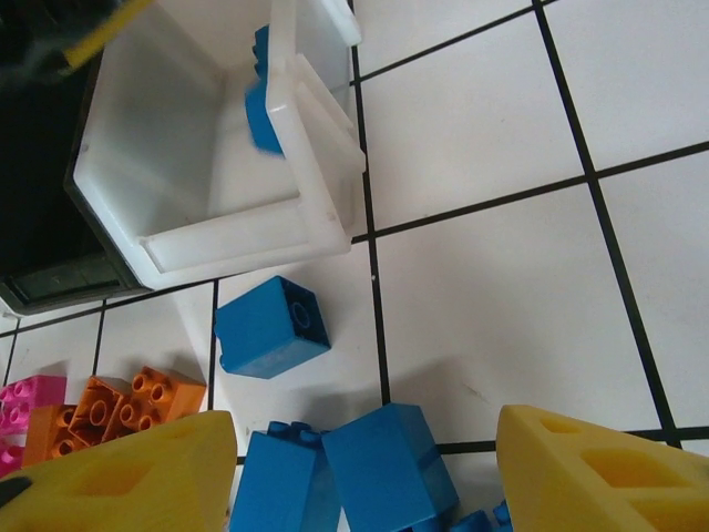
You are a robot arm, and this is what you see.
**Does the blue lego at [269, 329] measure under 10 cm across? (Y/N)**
Y

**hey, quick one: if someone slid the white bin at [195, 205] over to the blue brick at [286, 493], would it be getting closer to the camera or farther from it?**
Closer

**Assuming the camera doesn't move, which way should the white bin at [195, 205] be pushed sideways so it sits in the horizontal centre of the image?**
Right

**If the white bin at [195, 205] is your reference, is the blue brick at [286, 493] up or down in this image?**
Down

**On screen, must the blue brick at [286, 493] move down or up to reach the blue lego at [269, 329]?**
Up

